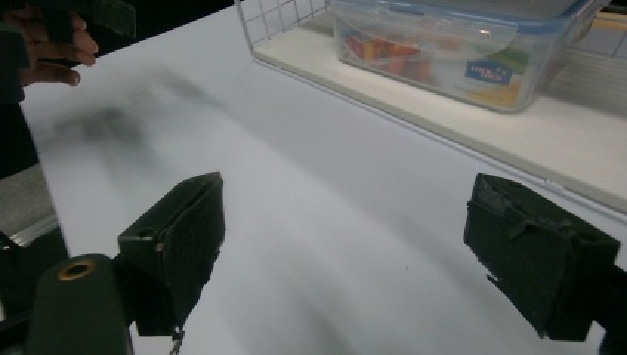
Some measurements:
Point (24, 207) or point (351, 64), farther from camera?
point (24, 207)
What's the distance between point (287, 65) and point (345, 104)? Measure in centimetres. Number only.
9.2
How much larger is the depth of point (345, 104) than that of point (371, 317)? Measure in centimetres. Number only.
13.8
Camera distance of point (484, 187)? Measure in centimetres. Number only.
8.6
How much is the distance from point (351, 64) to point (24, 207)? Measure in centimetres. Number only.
136.0
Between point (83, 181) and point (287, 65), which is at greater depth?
point (287, 65)
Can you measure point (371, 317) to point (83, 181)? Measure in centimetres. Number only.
26.2
